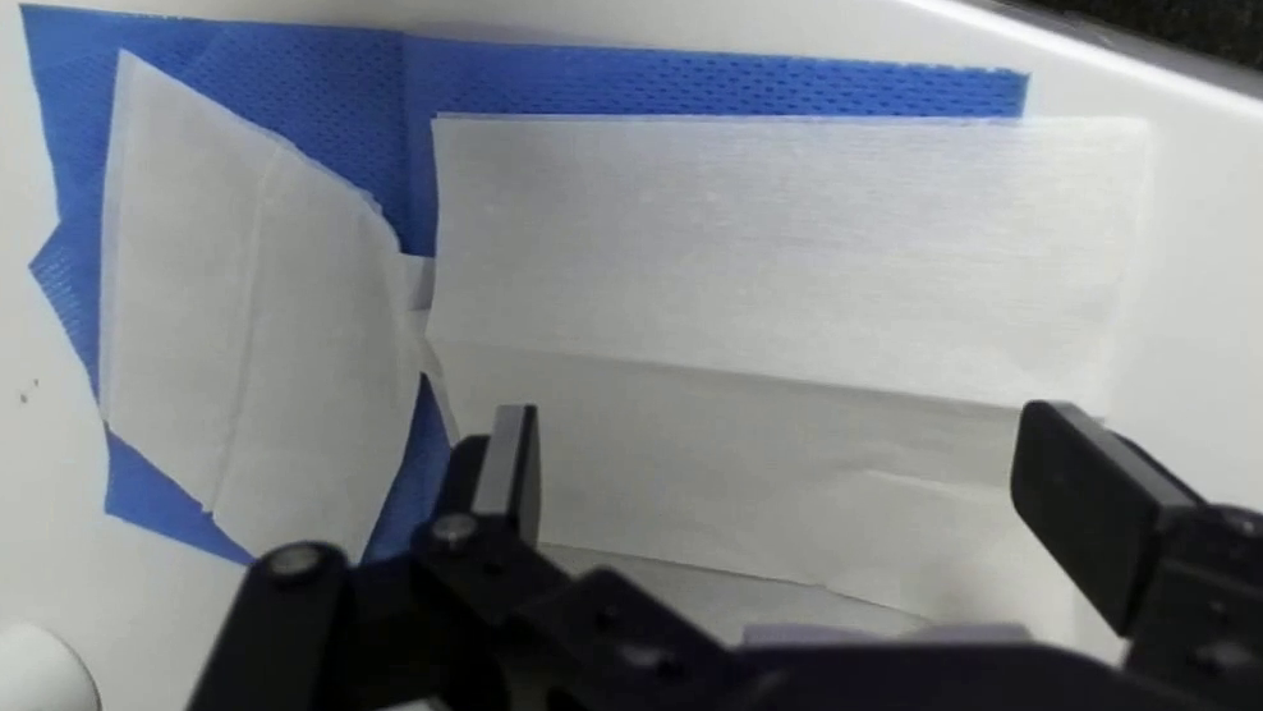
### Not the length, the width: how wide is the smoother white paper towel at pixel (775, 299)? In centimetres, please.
Width-wise, the smoother white paper towel at pixel (775, 299) comes in at 20.1 centimetres.

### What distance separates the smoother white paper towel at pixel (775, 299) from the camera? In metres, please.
In camera coordinates, the smoother white paper towel at pixel (775, 299) has a depth of 0.261 metres.

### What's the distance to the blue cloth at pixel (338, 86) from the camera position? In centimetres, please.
Looking through the camera, the blue cloth at pixel (338, 86) is about 30.2 centimetres away.

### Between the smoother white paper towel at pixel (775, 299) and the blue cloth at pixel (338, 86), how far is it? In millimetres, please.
In the real scene, the blue cloth at pixel (338, 86) and the smoother white paper towel at pixel (775, 299) are separated by 166 millimetres, point to point.

